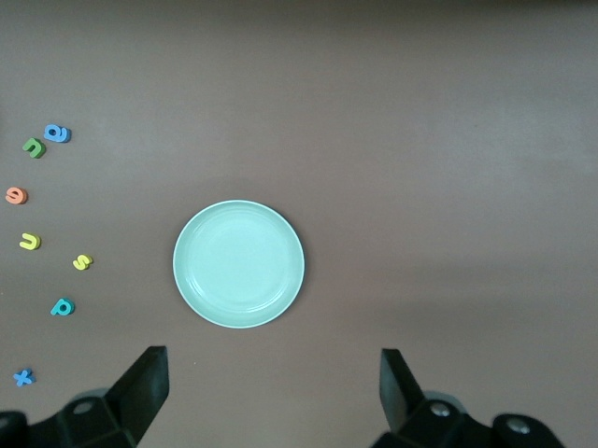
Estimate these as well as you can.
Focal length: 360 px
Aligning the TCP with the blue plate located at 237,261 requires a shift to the left.
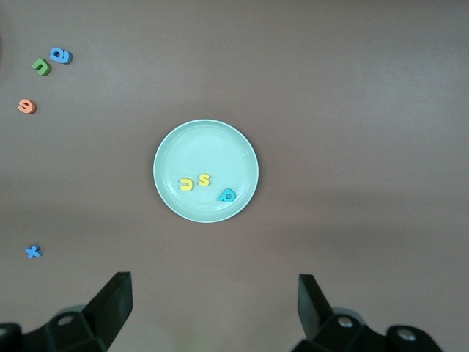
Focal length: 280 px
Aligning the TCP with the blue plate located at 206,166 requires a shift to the left.
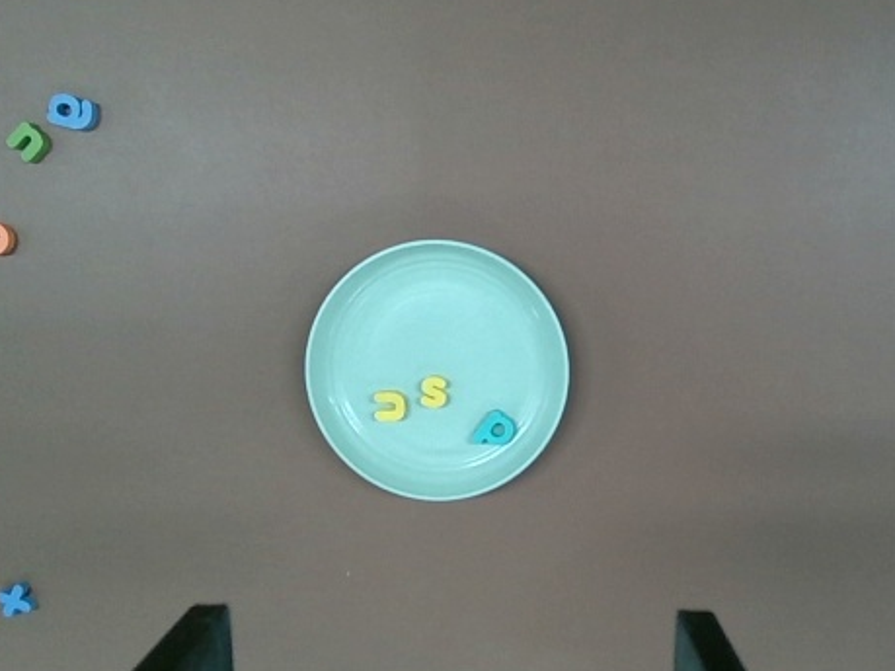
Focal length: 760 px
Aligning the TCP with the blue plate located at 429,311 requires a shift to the left.
